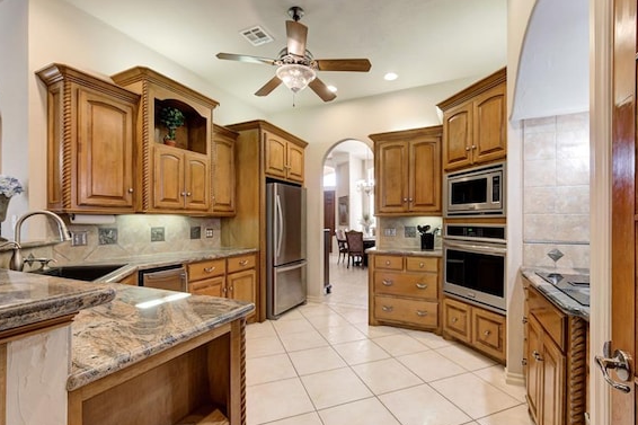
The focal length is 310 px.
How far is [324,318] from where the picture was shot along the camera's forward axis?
3900 millimetres

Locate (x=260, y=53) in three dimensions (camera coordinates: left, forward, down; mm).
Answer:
(620, 3430, -1713)

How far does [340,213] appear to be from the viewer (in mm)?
10359

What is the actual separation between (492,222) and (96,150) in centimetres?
329

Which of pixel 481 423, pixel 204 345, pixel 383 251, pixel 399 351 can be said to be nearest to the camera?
pixel 204 345

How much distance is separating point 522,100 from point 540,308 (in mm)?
1366

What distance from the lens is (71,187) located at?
2.43m

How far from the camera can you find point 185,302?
118 centimetres

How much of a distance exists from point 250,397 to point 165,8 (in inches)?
126

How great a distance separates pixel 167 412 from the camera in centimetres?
95

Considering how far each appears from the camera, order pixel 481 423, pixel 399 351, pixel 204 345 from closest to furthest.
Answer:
pixel 204 345 < pixel 481 423 < pixel 399 351

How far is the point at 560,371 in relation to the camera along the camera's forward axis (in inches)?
49.9

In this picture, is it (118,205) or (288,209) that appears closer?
(118,205)

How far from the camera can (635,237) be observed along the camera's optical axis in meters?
0.66

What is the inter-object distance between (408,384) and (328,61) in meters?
2.59

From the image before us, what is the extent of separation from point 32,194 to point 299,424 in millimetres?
2547

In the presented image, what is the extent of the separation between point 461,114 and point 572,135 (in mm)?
974

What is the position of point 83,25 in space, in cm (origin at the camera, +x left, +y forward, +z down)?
(202, 279, -161)

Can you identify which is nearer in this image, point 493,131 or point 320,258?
point 493,131

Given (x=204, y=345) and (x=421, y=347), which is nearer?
(x=204, y=345)

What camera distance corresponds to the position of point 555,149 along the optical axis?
220 cm

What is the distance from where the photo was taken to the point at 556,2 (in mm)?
1431

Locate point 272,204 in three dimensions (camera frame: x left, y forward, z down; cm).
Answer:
(58, 393, -10)
